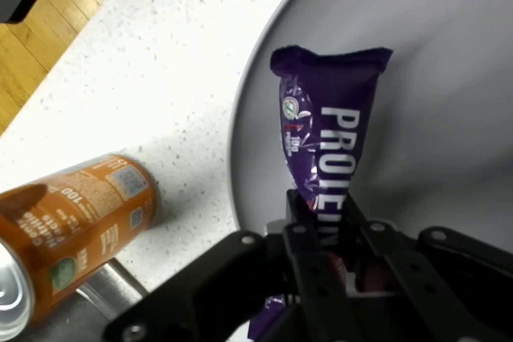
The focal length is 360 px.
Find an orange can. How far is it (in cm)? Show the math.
Pixel: (65, 218)
Endpoints: (8, 190), (74, 290)
Size in the image = √((74 - 8)² + (290 - 190)²) = 120 px
Physical size ≈ 5.3 cm
Depth = focal length × physical size / size in the image = 360 × 5.3 / 120 = 15.9 cm
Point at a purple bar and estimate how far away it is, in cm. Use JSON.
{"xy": [328, 124], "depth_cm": 13.4}
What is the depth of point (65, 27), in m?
1.171
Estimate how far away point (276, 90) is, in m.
0.190
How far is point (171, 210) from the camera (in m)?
0.235
